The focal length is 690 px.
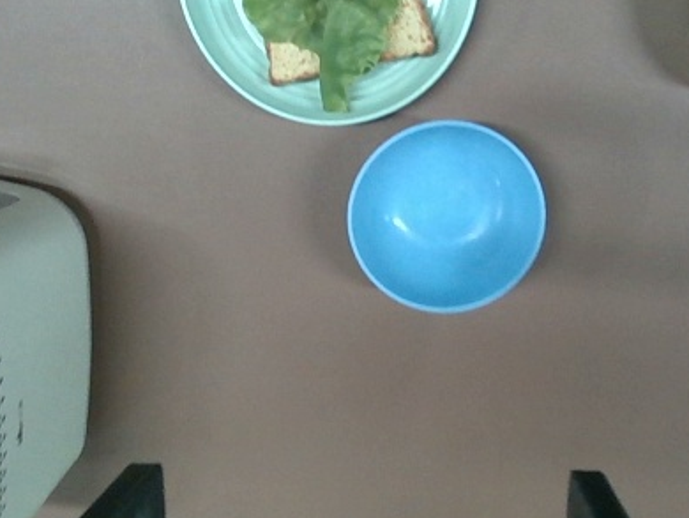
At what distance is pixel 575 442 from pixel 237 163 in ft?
1.18

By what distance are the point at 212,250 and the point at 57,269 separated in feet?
0.36

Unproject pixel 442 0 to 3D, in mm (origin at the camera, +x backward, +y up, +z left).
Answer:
(-463, 177, -68)

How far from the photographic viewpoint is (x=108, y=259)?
555 millimetres

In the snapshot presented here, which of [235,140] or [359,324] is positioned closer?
[235,140]

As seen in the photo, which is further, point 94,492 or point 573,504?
point 94,492

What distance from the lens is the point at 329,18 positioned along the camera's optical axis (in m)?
0.44

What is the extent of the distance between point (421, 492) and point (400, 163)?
0.30 m

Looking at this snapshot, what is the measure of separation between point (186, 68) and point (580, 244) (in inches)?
12.64

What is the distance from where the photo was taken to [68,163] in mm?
532

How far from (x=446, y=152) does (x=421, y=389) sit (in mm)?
203

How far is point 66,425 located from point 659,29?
1.719ft

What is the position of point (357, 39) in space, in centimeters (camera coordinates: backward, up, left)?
(-44.5, 14.3, -0.9)

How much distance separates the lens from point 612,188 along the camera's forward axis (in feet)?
1.63

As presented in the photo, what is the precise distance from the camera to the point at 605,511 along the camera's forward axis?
125mm

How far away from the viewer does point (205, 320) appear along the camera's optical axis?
1.852 feet

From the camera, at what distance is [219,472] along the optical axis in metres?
0.61

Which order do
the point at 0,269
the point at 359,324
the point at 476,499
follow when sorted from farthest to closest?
the point at 476,499
the point at 359,324
the point at 0,269

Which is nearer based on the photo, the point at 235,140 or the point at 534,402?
the point at 235,140

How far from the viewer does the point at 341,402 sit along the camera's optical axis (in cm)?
57.7

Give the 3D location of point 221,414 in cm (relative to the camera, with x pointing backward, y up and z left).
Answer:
(-59.1, -13.1, 10.2)

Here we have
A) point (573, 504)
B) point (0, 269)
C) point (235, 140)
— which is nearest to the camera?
point (573, 504)

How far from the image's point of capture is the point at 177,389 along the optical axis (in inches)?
23.12
